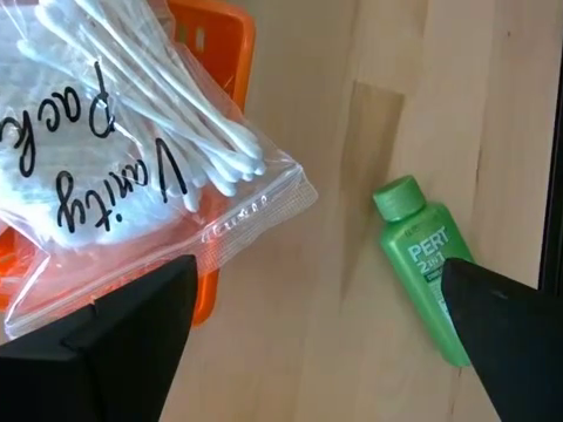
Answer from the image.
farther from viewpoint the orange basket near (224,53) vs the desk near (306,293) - The desk
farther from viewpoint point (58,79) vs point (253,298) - Point (253,298)
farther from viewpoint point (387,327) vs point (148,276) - Point (387,327)
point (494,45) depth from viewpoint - 23cm
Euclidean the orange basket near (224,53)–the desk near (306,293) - 12cm
